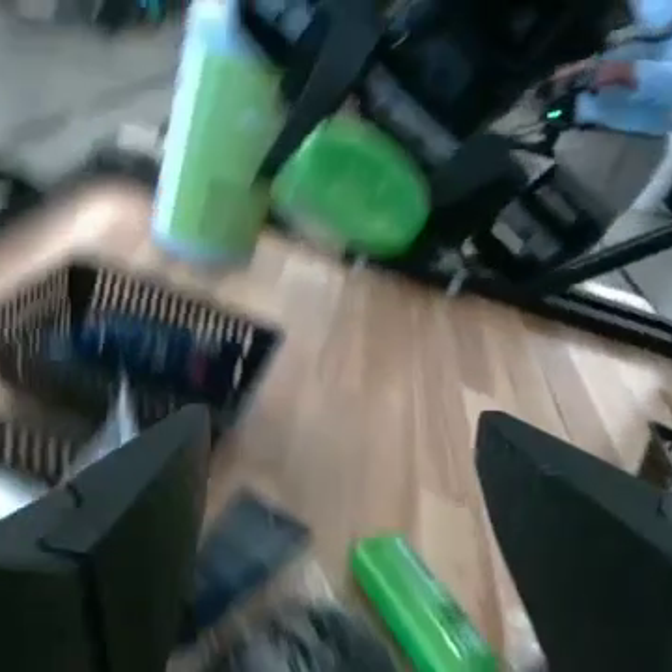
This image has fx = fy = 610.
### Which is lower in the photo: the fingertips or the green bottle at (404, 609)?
the green bottle at (404, 609)

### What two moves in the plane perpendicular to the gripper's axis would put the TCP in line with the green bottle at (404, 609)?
right by 4.3 centimetres, down by 15.8 centimetres

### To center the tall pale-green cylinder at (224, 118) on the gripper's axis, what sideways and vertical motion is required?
left by 6.5 centimetres, up by 5.8 centimetres

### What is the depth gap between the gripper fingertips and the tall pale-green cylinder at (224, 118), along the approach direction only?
43.5 centimetres

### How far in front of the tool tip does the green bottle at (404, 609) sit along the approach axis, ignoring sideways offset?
12.5 centimetres

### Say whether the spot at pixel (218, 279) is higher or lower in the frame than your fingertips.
higher

